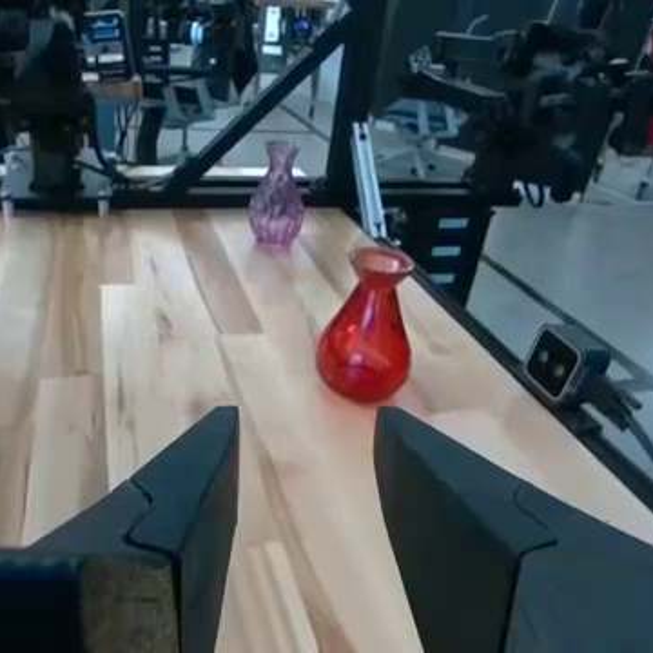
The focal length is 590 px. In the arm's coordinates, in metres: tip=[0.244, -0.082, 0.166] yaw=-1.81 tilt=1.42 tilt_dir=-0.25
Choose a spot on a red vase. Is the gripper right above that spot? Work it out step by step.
Red vase: at (367, 327)
Where the gripper would land: below the picture
Gap right in the picture ≈ 0.070 m
Gap up in the picture ≈ 0.271 m
Picture right, in the arm's axes = (cos(yaw), sin(yaw)) = (cos(-1.81), sin(-1.81)) = (-0.237, -0.972)
Picture up, in the arm's axes = (-sin(yaw), cos(yaw)) = (0.972, -0.237)
Move = gap right × picture right + gap up × picture up = 0.070 × (-0.237, -0.972) + 0.271 × (0.972, -0.237) = (0.247, -0.132) m
Target = tip + move = (0.244, -0.082) + (0.247, -0.132) = (0.491, -0.214) m
Distance to move = √(0.247² + (-0.132)²) = 0.280 m
Lined up (within 0.02 m)? 0.280 ≥ 0.02, so no
